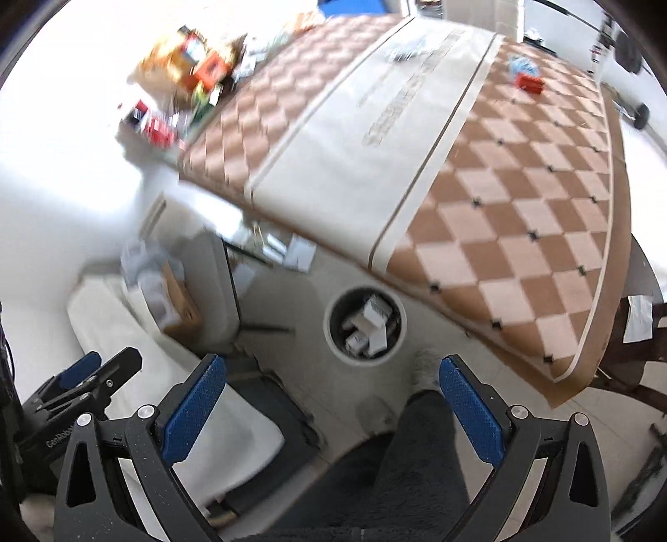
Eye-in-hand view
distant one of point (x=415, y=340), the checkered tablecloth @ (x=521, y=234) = point (x=415, y=340)
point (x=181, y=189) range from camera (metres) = 0.79
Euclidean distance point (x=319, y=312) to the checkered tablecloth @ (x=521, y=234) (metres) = 0.84
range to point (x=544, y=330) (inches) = 8
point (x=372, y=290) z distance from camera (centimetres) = 74
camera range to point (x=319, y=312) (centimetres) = 101
